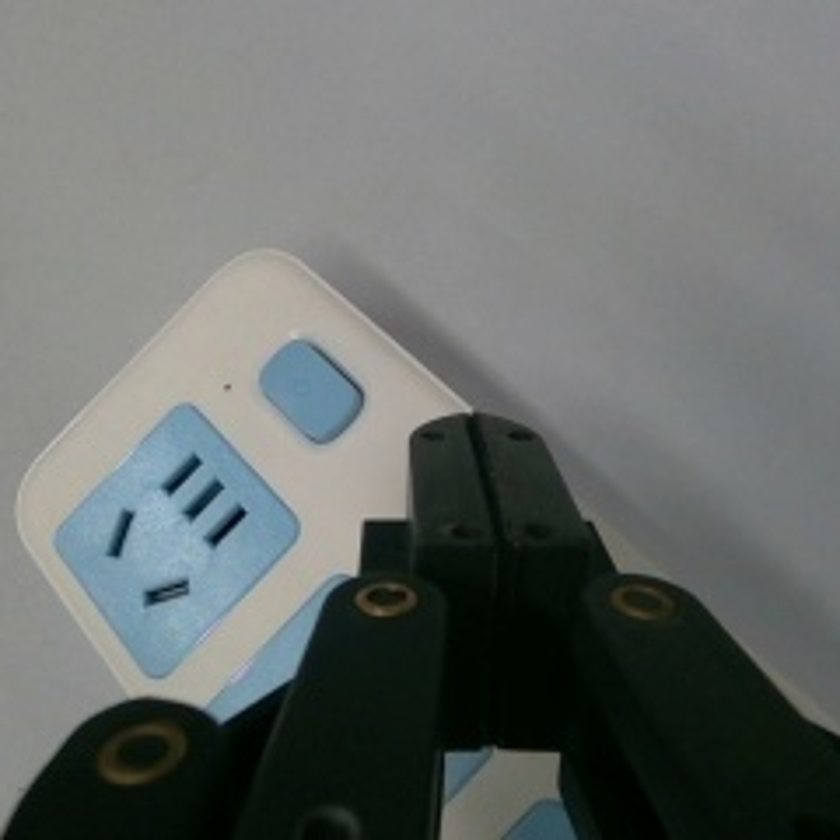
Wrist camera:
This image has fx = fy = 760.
What would you say the width of the blue switch button is? 11 mm
Give me the range from the camera to the blue switch button. 125 mm
